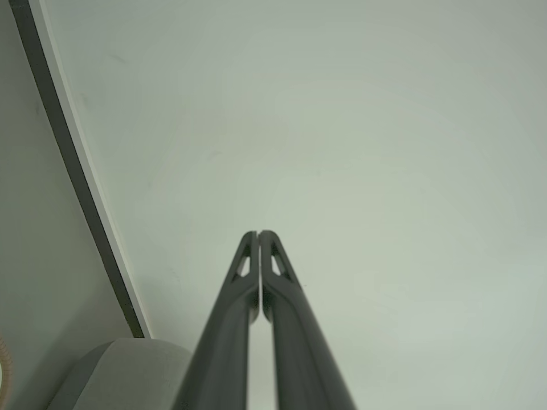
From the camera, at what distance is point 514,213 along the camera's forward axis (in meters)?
0.704

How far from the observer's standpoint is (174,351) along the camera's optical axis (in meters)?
0.634

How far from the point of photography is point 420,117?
1.974ft

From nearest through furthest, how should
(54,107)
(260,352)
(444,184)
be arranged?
1. (54,107)
2. (444,184)
3. (260,352)

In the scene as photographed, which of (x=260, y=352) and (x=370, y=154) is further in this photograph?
(x=260, y=352)

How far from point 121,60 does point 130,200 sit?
0.321 metres

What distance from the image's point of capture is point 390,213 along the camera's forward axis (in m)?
0.706

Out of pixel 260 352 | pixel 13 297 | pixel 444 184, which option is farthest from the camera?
pixel 260 352

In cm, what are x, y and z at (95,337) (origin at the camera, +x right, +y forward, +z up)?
(-50.2, 71.8, -37.5)

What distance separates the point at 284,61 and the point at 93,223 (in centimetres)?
62.2

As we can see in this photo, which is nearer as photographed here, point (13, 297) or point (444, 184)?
point (13, 297)

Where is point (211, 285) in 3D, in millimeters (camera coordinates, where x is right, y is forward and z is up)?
(-186, 814, -244)

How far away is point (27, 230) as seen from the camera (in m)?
0.518

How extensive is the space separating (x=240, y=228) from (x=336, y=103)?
371 mm

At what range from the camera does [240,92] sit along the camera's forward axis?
1.881 feet

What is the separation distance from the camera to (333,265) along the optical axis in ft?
2.564

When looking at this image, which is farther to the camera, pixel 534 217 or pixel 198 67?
pixel 534 217

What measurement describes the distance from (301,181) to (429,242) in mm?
387

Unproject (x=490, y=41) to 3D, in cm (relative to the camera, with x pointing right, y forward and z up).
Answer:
(40.7, 53.8, 30.7)

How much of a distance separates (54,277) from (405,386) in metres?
1.251

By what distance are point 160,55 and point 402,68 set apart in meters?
0.475

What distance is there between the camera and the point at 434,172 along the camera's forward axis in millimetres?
657

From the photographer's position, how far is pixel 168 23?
0.513 metres
